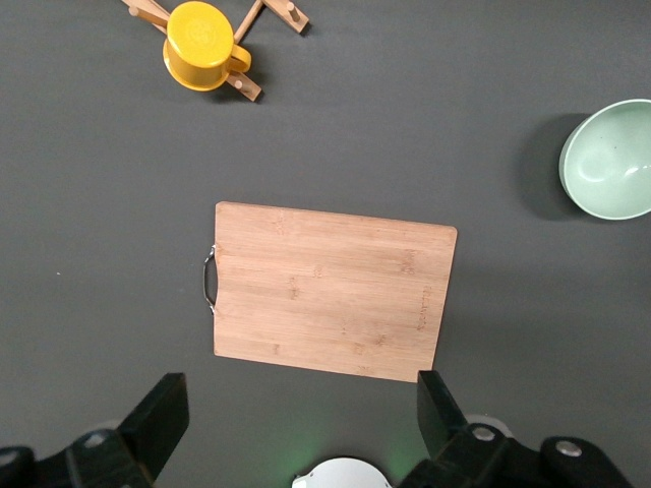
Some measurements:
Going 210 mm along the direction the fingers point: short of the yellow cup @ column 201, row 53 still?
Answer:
Yep.
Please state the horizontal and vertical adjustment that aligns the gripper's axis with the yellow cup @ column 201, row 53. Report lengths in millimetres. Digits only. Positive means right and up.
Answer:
[-122, 244]
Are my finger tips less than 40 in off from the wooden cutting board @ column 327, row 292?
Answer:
Yep.
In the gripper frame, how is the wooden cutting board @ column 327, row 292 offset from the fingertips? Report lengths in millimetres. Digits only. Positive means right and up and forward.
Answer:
[7, -35, 396]
